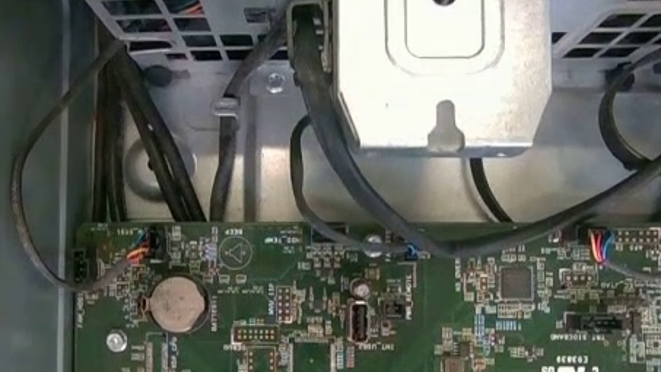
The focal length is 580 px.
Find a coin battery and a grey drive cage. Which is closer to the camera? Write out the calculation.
Coin battery: at (175, 302), depth ≈ 20.8 cm
Grey drive cage: at (444, 19), depth ≈ 13.1 cm
Compare the depths: 13.1 < 20.8
Answer: grey drive cage
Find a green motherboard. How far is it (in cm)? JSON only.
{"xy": [305, 340], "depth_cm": 21.1}
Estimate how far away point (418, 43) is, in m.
0.131
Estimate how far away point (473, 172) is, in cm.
21.5
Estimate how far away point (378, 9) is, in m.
0.132
